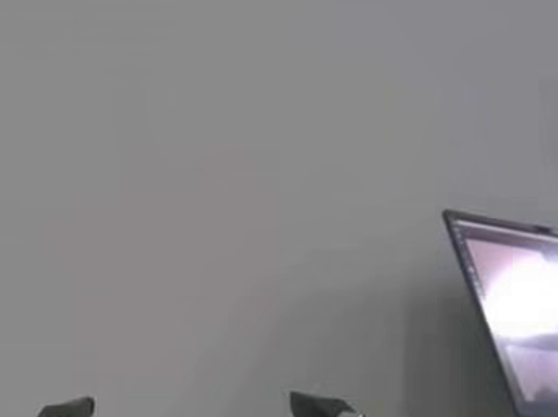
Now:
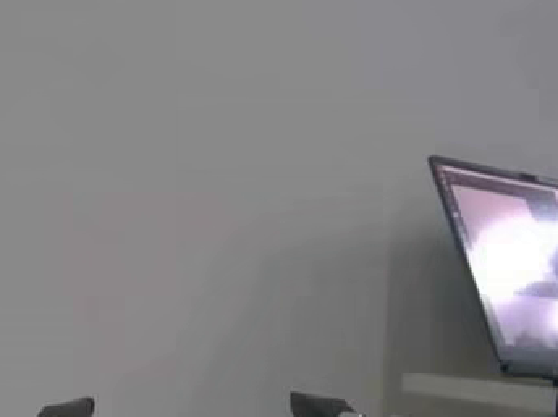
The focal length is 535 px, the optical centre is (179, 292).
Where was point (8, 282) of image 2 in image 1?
[31, 333]
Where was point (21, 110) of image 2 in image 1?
[47, 169]
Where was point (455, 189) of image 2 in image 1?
[469, 244]
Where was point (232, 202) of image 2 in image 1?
[248, 255]
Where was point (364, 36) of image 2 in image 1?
[376, 95]
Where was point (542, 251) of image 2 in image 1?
out of view
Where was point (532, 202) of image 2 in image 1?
[548, 255]
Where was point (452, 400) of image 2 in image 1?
out of view
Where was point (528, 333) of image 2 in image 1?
[547, 388]
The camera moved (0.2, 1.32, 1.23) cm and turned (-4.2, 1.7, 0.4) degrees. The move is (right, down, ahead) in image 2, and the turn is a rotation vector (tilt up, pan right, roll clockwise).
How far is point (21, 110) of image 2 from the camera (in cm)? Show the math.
In image 1: (47, 169)
Lens distortion: small
Corrected for the turn = (47, 169) rotated by (4.2, -1.7, -0.4) degrees = (26, 127)
Parallax in y = 127 − 110 = 17 px
Pixels from centre = 127 − 292 = -165 px
Depth = (focal length × move down − pixels from centre × move ahead) ÷ parallax = (535 × 1.32 − (-165) × 1.23) ÷ 17 = (706.2 − (-202.95)) ÷ 17 = 909.15 ÷ 17 = 53.5 cm
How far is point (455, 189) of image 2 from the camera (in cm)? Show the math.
In image 1: (469, 244)
Lens distortion: small
Corrected for the turn = (469, 244) rotated by (4.2, -1.7, -0.4) degrees = (451, 203)
Parallax in y = 203 − 189 = 14 px
Pixels from centre = 203 − 292 = -89 px
Depth = (focal length × move down − pixels from centre × move ahead) ÷ parallax = (535 × 1.32 − (-89) × 1.23) ÷ 14 = (706.2 − (-109.47)) ÷ 14 = 815.67 ÷ 14 = 58.3 cm
